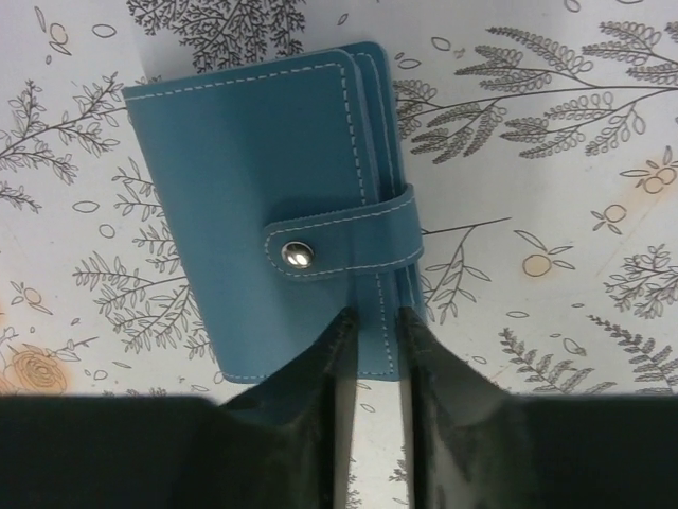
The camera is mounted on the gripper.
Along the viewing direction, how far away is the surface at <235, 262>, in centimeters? 14.7 centimeters
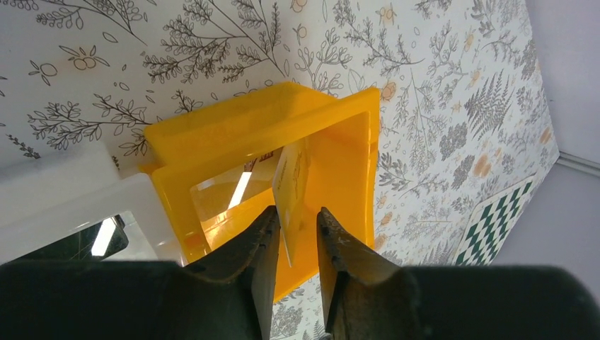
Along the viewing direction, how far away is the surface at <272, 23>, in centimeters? 19.2 centimeters
